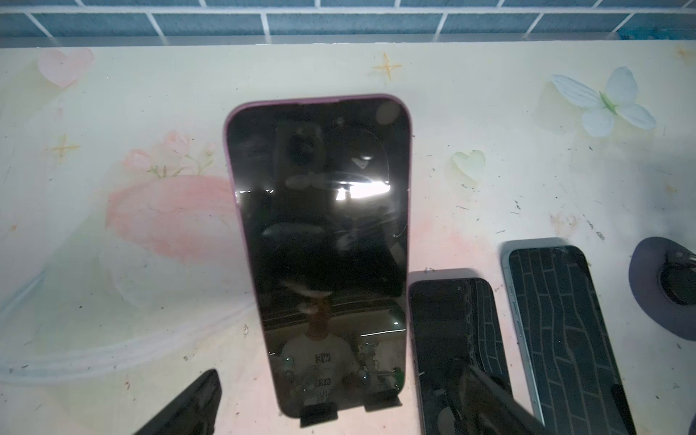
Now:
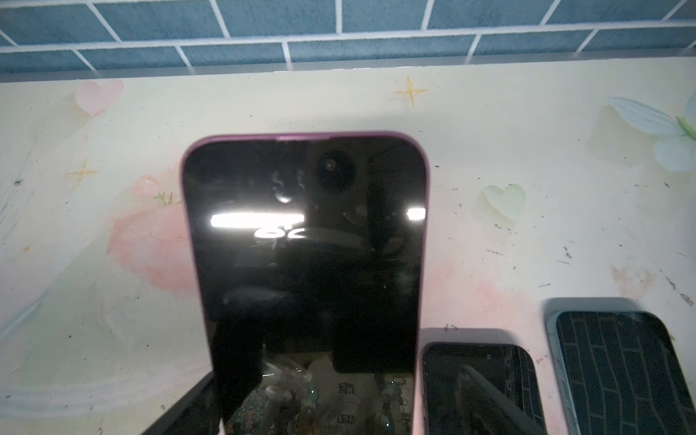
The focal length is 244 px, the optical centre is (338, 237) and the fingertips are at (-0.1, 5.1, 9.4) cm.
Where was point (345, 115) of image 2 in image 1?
[329, 88]
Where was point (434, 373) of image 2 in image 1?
[418, 303]
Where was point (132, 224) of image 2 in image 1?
[128, 198]
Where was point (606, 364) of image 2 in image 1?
[544, 286]
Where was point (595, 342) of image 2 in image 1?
[536, 271]
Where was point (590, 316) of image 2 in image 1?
[533, 252]
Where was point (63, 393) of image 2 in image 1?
[83, 357]
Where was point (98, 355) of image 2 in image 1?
[113, 320]
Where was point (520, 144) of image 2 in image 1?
[481, 115]
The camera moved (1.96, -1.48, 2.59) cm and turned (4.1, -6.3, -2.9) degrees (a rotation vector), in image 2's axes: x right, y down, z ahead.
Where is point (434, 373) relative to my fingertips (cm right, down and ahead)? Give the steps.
Same point in image 1: (418, 303)
Lens distortion: small, but non-square pixels can throw off triangulation
Estimated depth ~ 16.4 cm
Right of the camera ~ 6.5 cm
Down from the camera ~ 8.5 cm
From the fingertips = (right, down, depth) - fingertips = (6.5, 8.5, 16.4) - (-0.1, 5.1, 9.4) = (6.6, 3.4, 7.0) cm
Between the fingers? no
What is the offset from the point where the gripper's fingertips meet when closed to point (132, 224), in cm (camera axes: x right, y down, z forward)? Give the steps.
Same point in image 1: (128, 198)
Lens distortion: small
With the camera's turn undone = (128, 198) rotated by (-4.1, 6.3, 2.9) degrees = (174, 209)
Shift in x = 174 - 132 = 42 px
Pixels from centre = 174 - 338 = -164 px
Depth = (focal length * move right - pixels from centre * move ahead) / shift = (244 * 1.96 - (-164) * 2.59) / 42 = (478.24 - (-424.76)) / 42 = 903 / 42 = 21.5 cm
Right of the camera = (x - centre x) * depth / focal length = (132 - 338) * 21.5 / 244 = -18.2 cm
Down from the camera = (y - centre y) * depth / focal length = (224 - 237) * 21.5 / 244 = -1.1 cm
From the fingertips = (right, down, depth) - fingertips = (-18.2, -1.1, 21.5) - (-0.1, 5.1, 9.4) = (-18.1, -6.2, 12.1) cm
Between the fingers? no
